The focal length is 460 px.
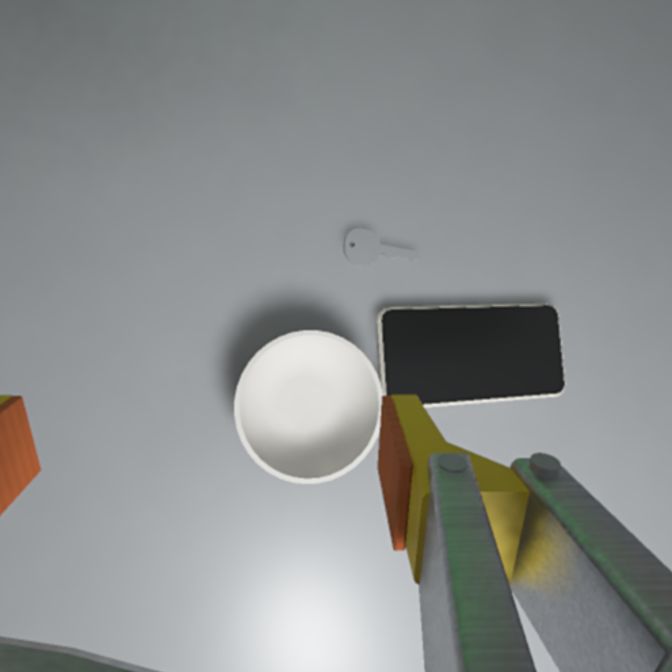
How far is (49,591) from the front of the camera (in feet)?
0.862

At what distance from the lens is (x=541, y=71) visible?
0.385 metres

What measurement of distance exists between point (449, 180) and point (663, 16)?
11.18 inches

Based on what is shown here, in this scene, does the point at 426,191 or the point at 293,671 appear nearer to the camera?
the point at 293,671

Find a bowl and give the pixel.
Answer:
(308, 407)

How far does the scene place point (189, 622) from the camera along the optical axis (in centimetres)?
28.0

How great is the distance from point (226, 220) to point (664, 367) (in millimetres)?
375

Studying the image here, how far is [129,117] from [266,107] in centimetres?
9.1

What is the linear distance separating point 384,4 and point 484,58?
0.296 feet

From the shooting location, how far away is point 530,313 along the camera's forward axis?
13.83 inches

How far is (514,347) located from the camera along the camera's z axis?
0.345 meters

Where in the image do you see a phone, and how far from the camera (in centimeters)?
(470,352), 33.6 centimeters

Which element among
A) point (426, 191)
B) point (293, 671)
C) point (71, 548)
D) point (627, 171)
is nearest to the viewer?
point (71, 548)

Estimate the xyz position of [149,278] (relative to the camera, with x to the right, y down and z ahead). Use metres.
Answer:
(-0.120, -0.037, 0.293)

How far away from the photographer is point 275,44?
32.9cm

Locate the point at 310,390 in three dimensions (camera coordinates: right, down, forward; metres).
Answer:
(-0.017, 0.037, 0.308)

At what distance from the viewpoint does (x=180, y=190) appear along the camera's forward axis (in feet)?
0.993

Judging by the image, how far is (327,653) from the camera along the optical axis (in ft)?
0.979
